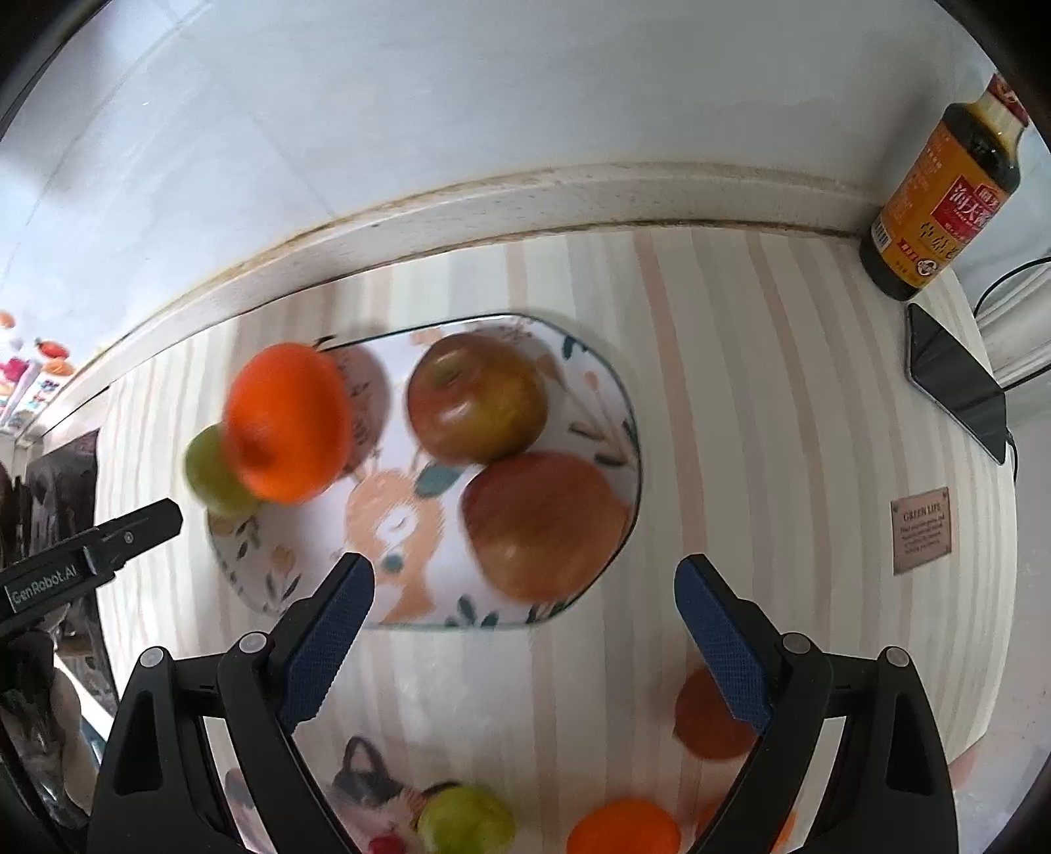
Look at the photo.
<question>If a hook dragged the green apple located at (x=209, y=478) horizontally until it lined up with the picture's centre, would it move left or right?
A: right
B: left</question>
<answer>A: right</answer>
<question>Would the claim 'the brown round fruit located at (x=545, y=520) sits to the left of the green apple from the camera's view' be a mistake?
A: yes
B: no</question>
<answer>A: yes</answer>
